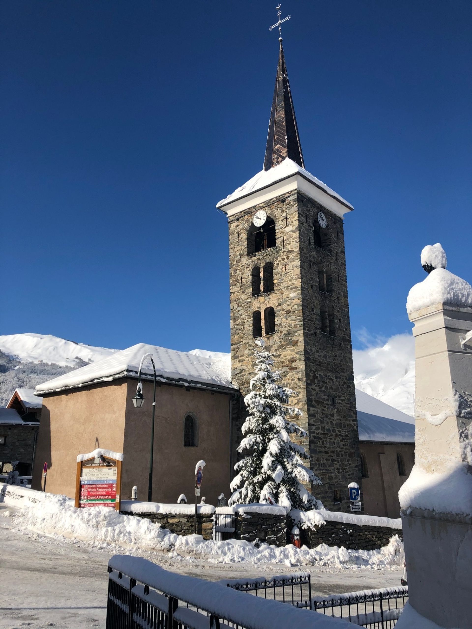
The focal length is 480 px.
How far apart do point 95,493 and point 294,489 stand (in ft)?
22.5

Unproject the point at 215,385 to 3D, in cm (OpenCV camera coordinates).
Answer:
(-95, 331, 2236)

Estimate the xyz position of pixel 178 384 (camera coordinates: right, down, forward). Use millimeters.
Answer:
(-2455, 2978, 20469)

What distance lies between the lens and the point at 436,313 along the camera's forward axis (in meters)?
4.10

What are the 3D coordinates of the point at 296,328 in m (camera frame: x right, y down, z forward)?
(2.88, 0.65, 22.81)

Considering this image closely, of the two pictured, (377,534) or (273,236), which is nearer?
(377,534)

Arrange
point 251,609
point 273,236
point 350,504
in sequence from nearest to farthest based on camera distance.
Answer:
1. point 251,609
2. point 350,504
3. point 273,236

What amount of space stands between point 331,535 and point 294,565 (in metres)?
2.76

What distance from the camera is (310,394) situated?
71.6ft

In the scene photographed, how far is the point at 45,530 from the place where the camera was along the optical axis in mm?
15047

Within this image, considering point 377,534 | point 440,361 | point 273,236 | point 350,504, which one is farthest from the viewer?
point 273,236

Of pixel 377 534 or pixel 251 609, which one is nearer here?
pixel 251 609

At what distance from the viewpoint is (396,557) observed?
55.4 ft

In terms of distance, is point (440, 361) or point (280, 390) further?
point (280, 390)

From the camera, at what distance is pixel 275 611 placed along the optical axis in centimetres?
291

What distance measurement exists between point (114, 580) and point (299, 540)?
37.1 ft

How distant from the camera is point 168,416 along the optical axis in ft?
65.5

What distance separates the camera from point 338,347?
981 inches

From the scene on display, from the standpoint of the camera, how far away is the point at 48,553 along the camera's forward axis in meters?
12.3

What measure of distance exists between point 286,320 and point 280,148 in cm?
1146

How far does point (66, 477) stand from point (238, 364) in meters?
9.49

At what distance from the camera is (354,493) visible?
73.2ft

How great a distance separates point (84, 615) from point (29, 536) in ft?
26.2
